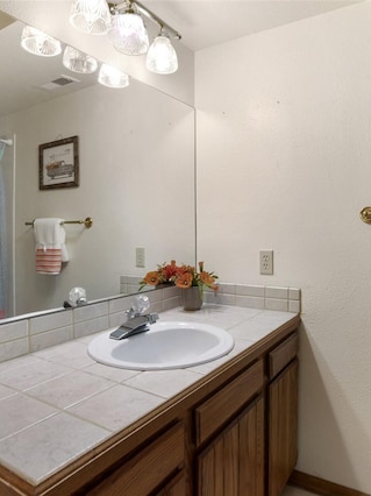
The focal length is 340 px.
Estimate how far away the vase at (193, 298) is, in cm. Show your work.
Endpoints: (192, 286), (192, 311)
Actual span ≈ 12.0 cm
Span in pixels = 311 − 286 = 25 px
Distance = focal length × actual span ÷ span in pixels = 340 × 12.0 ÷ 25 = 163.2 cm
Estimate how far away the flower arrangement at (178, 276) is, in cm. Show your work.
Endpoints: (142, 278), (218, 278)
Actual span ≈ 36.8 cm
Span in pixels = 218 − 142 = 76 px
Distance = focal length × actual span ÷ span in pixels = 340 × 36.8 ÷ 76 = 164.6 cm
